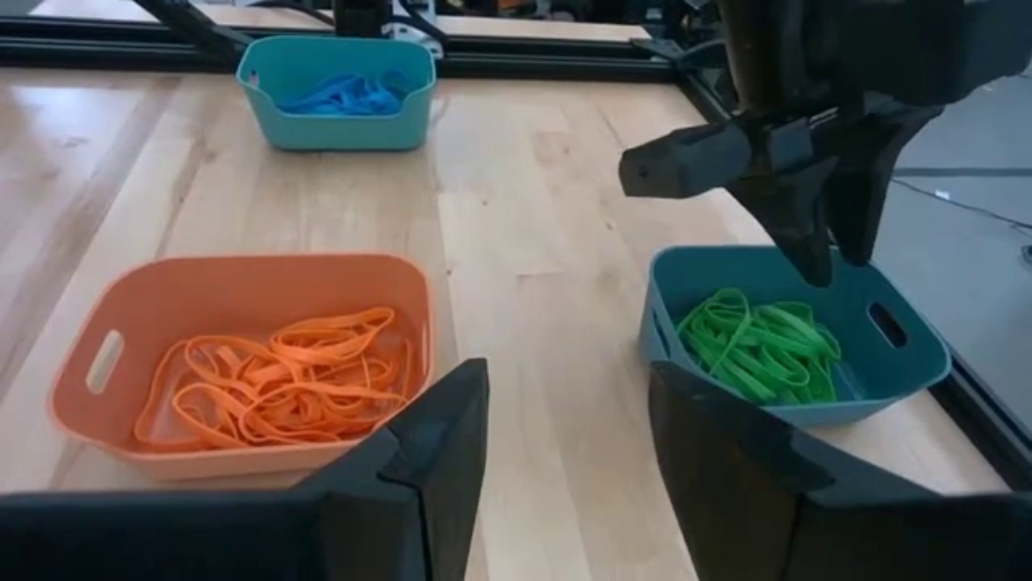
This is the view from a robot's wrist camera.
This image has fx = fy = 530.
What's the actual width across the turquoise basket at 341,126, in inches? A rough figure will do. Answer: Approx. 6 inches.
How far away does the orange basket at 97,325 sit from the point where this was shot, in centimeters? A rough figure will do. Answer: Approx. 23 centimeters.
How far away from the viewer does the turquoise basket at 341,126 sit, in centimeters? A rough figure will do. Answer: Approx. 43 centimeters.
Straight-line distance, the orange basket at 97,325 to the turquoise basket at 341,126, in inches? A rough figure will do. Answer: Approx. 10 inches.
